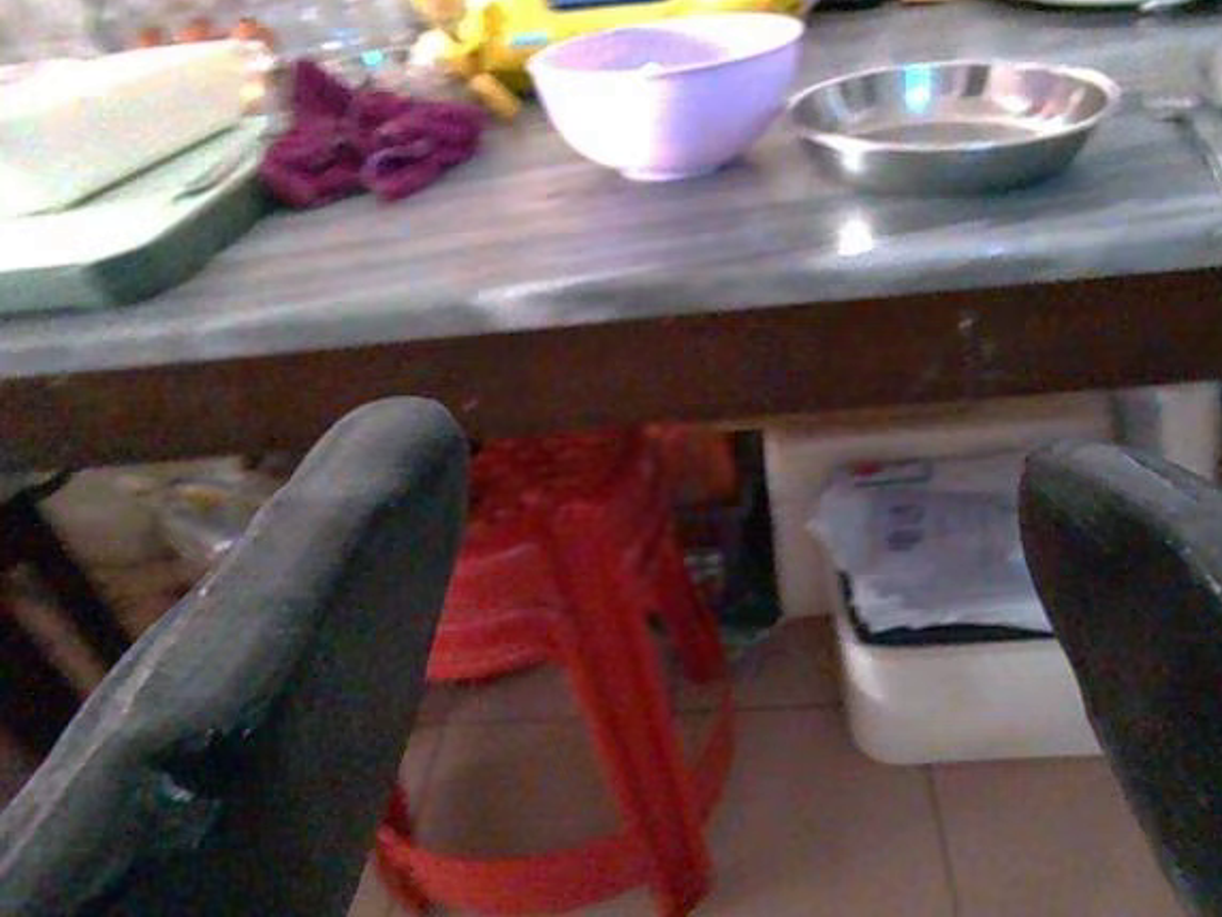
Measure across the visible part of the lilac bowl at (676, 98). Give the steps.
Physical span ≈ 12.6 cm
Edges: (551, 121), (793, 77)
Apparent span = √((793 − 551)² + (121 − 77)²) = 246 px
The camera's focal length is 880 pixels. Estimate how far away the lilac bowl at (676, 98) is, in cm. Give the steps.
Depth = focal length × physical span / apparent span = 880 × 12.6 / 246 = 45.1 cm
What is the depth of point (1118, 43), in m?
0.61
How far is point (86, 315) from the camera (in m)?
0.42
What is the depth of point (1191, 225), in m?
0.36
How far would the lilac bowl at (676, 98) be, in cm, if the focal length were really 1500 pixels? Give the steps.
Depth = focal length × physical span / apparent span = 1500 × 12.6 / 246 = 76.8 cm
